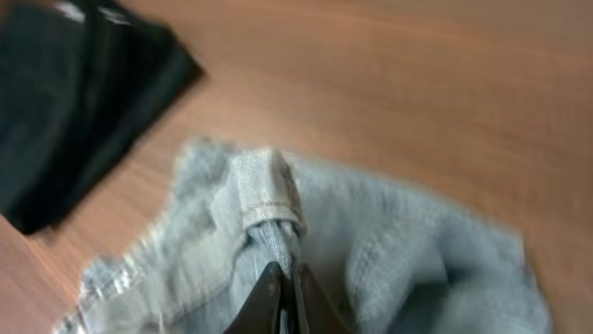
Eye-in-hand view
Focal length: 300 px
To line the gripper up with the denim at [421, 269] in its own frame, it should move 7.8 cm right and 6.2 cm down.
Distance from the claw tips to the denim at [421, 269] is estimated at 12.1 cm.
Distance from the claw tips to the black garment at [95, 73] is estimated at 31.9 cm.
